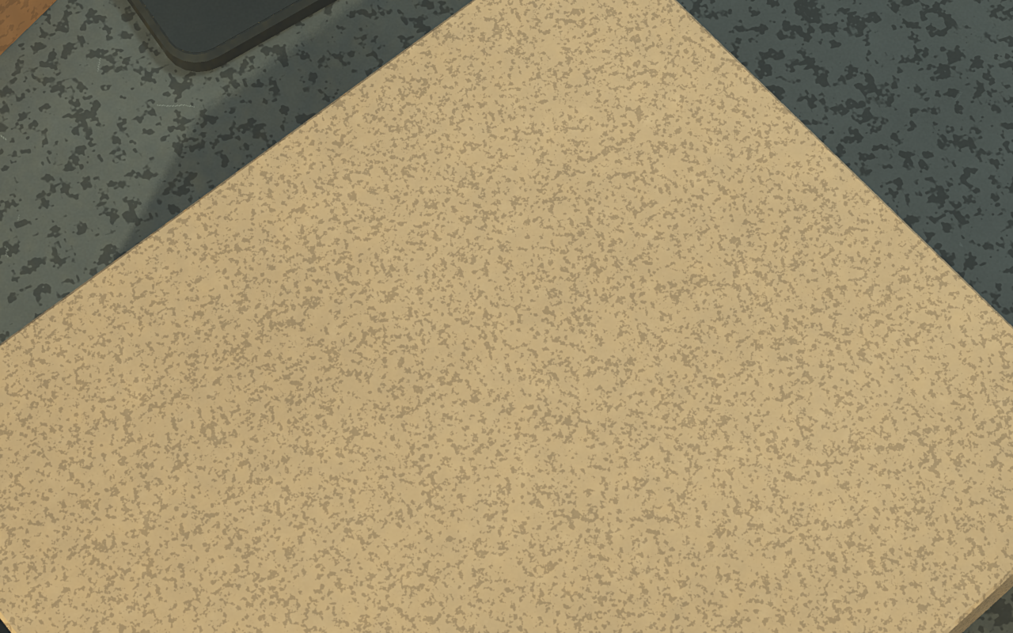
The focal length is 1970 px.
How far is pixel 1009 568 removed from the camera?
0.402 metres

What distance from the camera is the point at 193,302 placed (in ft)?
1.389

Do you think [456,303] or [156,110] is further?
[156,110]

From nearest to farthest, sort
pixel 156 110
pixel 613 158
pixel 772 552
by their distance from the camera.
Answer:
1. pixel 772 552
2. pixel 613 158
3. pixel 156 110

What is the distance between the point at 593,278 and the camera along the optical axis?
1.399 ft

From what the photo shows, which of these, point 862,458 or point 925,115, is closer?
point 862,458

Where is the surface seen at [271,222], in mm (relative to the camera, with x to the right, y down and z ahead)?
(-51, -20, 431)

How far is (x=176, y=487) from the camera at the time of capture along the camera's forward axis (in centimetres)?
40.7

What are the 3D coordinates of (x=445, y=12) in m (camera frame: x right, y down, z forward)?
(-0.017, -0.083, 0.535)

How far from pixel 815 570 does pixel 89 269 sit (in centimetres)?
20.9

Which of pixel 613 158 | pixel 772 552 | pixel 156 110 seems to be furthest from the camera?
pixel 156 110

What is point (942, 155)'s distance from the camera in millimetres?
520

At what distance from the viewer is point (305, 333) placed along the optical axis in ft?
1.381

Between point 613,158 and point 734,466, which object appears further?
point 613,158

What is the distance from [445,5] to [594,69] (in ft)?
0.331

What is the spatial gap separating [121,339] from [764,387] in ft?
0.449

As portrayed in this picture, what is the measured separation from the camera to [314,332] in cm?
42.1

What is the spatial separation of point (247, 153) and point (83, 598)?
0.157 m

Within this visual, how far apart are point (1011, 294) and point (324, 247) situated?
185mm

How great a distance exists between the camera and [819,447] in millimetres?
412

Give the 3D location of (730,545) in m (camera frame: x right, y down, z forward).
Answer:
(0.046, 0.047, 0.404)

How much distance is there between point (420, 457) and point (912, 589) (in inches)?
4.09

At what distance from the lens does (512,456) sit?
411 millimetres
